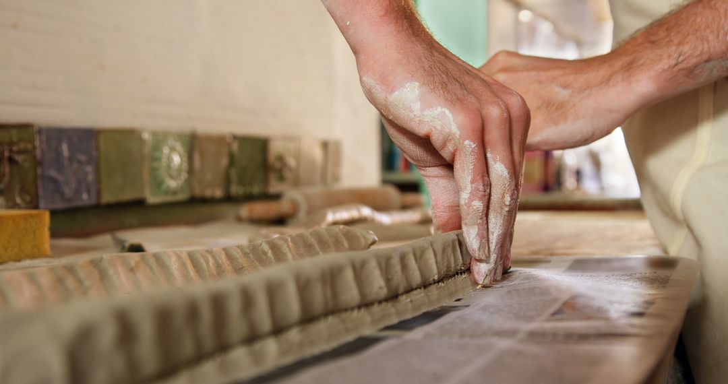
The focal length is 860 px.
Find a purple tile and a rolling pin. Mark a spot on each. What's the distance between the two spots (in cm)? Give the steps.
Purple tile: at (66, 167), depth ~ 129.7 cm
Rolling pin: at (327, 199), depth ~ 160.4 cm
Offset in the image plane ~ 38.5 cm
Depth offset = 160.4 - 129.7 = 30.7 cm
Straight-line distance = sqrt(offset in the image plane**2 + depth offset**2) = sqrt(38.5**2 + 30.7**2) = 49.2 cm
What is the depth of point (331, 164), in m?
1.948
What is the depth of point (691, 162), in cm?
102.7
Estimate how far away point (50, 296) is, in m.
0.696
